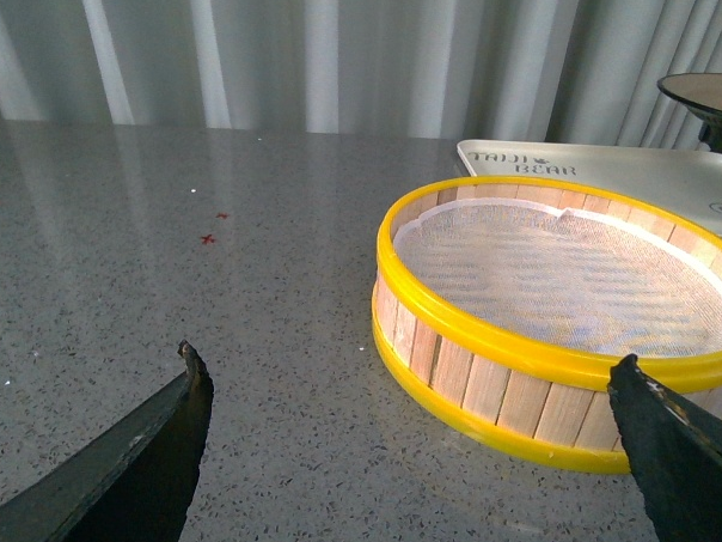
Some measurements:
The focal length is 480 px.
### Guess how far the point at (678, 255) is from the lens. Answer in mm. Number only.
325

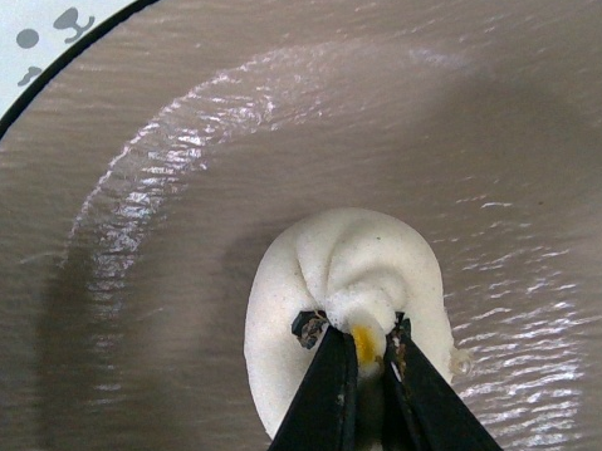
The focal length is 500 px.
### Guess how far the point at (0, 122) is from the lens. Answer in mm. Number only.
133

